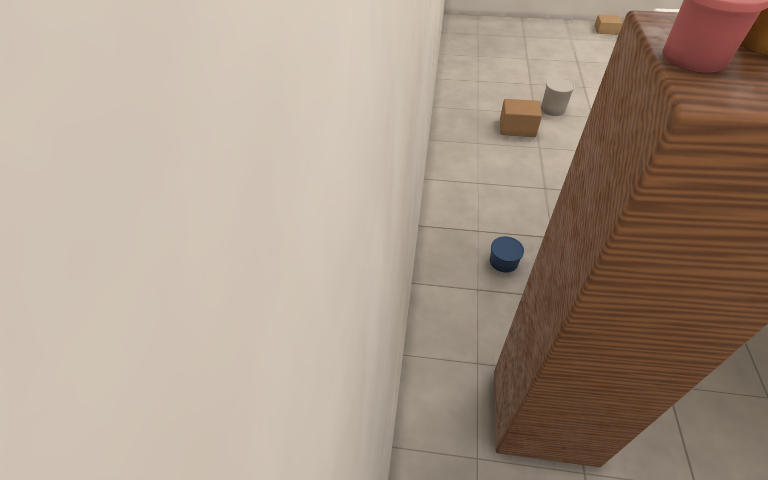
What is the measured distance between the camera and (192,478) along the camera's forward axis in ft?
0.389

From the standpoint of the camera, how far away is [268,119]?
0.148 metres

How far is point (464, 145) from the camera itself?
2311 millimetres

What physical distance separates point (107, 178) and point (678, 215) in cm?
66.3

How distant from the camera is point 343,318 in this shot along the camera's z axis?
0.322m

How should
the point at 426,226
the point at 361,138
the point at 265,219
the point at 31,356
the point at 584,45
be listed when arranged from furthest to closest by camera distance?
the point at 584,45, the point at 426,226, the point at 361,138, the point at 265,219, the point at 31,356

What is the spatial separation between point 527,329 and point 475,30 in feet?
8.677

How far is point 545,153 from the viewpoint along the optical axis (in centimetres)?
226.0

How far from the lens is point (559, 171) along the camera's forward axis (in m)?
2.171

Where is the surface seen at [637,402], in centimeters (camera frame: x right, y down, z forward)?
(54.1, 34.7, 98.7)

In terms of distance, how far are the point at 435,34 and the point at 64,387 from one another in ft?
6.524

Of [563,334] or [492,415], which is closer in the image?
[563,334]

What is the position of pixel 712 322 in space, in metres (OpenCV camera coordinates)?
(0.529, 0.133, 0.745)

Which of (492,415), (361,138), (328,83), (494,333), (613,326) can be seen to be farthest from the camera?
(494,333)

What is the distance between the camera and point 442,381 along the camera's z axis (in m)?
1.497

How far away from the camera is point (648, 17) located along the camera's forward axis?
63.4cm

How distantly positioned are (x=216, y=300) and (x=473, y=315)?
5.249ft

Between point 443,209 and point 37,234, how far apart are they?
6.492 ft

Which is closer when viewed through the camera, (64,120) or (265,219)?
(64,120)

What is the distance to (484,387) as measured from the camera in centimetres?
148.2

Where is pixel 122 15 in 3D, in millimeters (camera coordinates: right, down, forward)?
(-44, -38, 78)

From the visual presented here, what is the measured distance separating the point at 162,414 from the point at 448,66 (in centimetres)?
297.3

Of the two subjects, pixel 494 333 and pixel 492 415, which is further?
pixel 494 333
